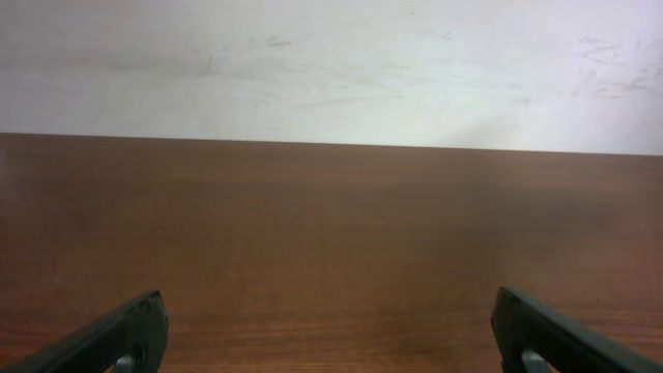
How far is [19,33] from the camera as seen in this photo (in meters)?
0.506

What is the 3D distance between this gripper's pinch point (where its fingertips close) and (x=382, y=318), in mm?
225

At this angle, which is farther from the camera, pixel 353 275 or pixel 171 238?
pixel 171 238

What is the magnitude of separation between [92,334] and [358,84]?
558 mm

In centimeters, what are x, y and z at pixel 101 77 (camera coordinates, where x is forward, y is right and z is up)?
(54.3, -37.9, 18.0)

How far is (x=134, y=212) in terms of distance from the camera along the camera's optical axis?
40.7 centimetres

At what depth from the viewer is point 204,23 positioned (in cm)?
51.5

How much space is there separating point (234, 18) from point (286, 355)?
0.481m

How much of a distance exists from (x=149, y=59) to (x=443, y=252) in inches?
20.75

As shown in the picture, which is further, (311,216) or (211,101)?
(211,101)

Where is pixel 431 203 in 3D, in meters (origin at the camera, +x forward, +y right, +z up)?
(0.471, 0.138, -0.023)

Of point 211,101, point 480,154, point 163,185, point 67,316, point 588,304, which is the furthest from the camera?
point 480,154

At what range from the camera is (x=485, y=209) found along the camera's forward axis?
0.467m

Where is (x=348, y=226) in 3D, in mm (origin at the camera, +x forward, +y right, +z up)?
(413, 19, -48)

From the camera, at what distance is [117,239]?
363mm

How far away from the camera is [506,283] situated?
34.7cm

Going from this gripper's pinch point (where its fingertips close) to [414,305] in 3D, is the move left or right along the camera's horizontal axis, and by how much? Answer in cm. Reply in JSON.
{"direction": "right", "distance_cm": 7.8}

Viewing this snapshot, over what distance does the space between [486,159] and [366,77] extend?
0.266 m

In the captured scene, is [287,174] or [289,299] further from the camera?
[287,174]

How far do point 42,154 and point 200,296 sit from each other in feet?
1.373

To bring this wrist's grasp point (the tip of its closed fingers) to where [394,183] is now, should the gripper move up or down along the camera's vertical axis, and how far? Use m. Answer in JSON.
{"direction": "up", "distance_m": 0.039}

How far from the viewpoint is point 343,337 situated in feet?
0.920

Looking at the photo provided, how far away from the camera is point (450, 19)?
1.757ft

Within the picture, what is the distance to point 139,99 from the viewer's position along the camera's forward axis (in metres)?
0.565

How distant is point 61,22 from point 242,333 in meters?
0.547

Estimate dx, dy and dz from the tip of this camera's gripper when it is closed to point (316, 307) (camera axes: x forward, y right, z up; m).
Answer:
(0.211, -0.014, -0.075)

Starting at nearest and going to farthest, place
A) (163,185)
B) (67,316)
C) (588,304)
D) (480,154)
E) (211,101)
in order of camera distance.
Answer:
(67,316) < (588,304) < (163,185) < (211,101) < (480,154)
